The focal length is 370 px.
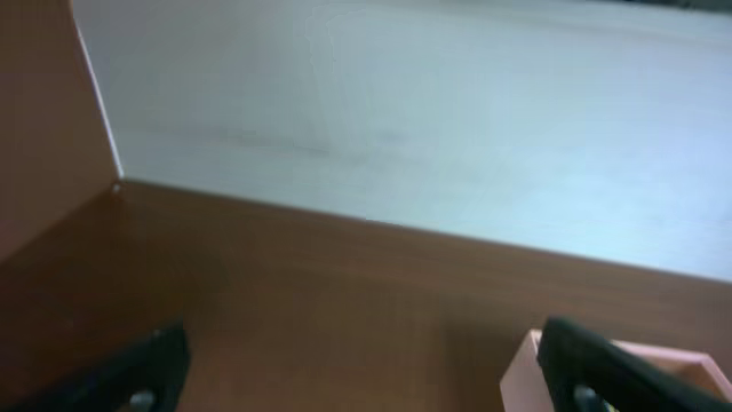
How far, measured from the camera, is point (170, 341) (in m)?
0.09

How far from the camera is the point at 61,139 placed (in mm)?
596

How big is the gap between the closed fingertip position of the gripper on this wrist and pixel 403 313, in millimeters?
443

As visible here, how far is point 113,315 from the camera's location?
47.0 centimetres

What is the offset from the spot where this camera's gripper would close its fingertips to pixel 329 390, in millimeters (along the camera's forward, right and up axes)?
(320, -42, -173)

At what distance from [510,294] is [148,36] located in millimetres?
696

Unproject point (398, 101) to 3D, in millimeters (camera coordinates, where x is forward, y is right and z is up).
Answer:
(571, 47, 162)

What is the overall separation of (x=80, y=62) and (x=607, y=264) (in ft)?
3.16

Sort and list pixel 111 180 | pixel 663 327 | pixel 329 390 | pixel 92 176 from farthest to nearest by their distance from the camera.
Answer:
pixel 111 180 → pixel 92 176 → pixel 663 327 → pixel 329 390

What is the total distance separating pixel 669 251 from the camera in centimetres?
62.6

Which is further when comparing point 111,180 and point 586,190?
point 111,180

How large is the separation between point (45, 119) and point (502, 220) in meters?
0.76

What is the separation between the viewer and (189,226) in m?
0.63

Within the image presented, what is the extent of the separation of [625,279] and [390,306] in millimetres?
415

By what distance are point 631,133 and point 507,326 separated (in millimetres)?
336

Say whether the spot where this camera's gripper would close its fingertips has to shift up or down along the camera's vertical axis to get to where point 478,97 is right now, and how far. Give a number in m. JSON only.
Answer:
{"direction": "up", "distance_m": 0.195}

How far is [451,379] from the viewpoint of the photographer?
17.40 inches

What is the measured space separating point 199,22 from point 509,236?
0.62 meters

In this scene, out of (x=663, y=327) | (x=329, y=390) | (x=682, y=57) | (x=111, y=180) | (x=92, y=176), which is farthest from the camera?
(x=111, y=180)

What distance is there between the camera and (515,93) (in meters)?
0.54

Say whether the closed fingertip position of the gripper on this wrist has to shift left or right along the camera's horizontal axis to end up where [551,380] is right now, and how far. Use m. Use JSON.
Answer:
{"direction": "right", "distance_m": 0.046}

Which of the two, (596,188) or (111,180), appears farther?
(111,180)

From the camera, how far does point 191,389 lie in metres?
0.40

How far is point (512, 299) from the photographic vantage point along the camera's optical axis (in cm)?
56.2

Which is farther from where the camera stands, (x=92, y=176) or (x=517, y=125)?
(x=92, y=176)

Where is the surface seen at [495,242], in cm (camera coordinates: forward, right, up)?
(67.6, 23.2, -6.4)

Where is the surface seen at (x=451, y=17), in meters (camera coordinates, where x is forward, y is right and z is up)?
(0.499, 0.112, 0.256)
